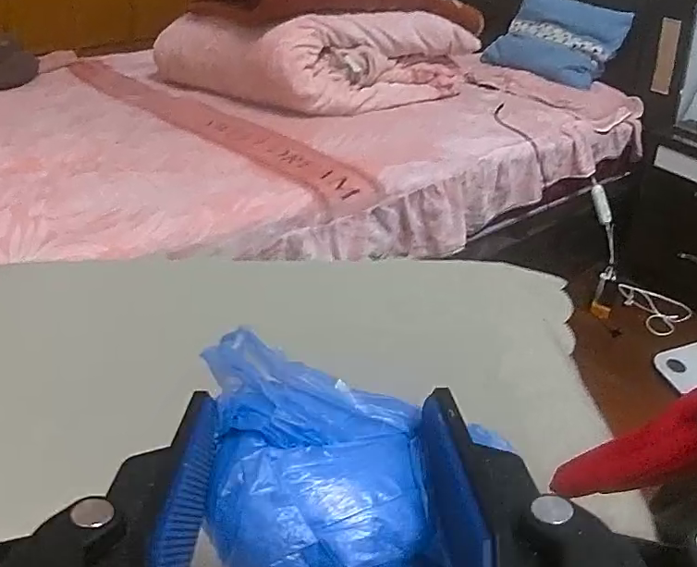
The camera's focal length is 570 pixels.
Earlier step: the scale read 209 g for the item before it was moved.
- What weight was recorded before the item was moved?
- The recorded weight was 209 g.
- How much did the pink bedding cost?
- The photo can't show what the bedding cost, so I can't tell.
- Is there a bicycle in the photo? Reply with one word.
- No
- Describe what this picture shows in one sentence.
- A gripper holds a crumpled blue plastic bag over a pale surface, with a bed covered in pink bedding behind it and something red at the right edge.
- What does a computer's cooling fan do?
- It moves air through the computer to carry heat away from its parts.
- Is it the case that the desk at (43, 368) is closer to the camera than the crumpled blue plastic bag at (330, 498)? Write 1 for yes and 0 for no.
- 0
